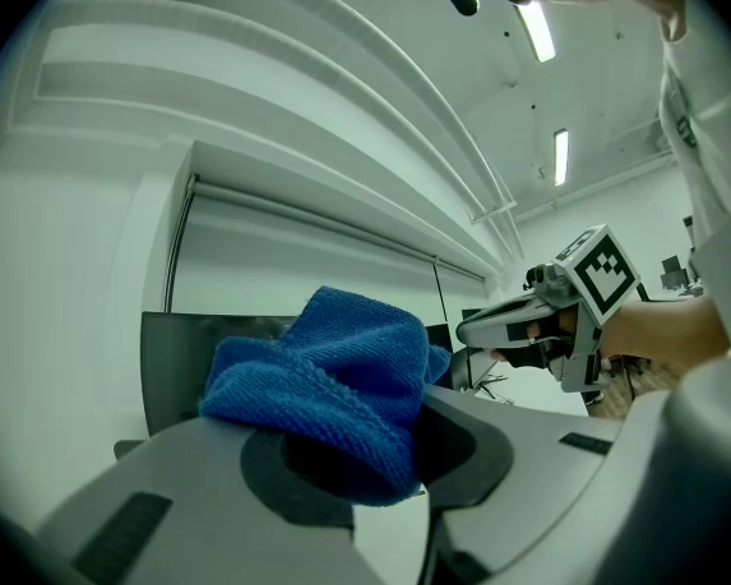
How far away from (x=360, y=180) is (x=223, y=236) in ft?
2.40

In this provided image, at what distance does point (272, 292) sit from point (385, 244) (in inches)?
31.97

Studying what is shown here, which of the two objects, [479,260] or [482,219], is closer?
[482,219]

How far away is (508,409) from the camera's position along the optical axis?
6.4 centimetres

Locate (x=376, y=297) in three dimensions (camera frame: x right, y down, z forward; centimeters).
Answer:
(6.6, 3.0, 109.9)

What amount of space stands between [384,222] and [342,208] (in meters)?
0.29

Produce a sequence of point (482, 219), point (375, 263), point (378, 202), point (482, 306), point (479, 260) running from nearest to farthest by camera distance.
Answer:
point (378, 202) → point (375, 263) → point (482, 219) → point (479, 260) → point (482, 306)

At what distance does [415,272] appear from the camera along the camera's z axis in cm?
146.5

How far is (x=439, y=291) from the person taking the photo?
166.0 centimetres

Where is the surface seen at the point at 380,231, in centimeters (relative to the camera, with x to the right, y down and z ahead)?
(9.6, -38.9, 117.9)

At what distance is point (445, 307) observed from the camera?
1661 mm

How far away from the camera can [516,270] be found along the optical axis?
10.337 feet

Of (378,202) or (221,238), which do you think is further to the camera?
(378,202)

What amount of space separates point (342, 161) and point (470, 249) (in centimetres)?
184.2

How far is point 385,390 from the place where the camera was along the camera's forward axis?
76mm

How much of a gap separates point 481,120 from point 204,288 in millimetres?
2755

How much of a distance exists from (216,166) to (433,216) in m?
1.39

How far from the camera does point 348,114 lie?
820mm

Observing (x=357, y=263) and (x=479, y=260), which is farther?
(x=479, y=260)

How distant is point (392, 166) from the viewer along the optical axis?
98.2 cm

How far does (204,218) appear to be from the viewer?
0.58 meters

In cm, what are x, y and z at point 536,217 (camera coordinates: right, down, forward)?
(337.1, -146.9, 287.1)

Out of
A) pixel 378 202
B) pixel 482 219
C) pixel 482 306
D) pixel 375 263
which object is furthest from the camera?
pixel 482 306
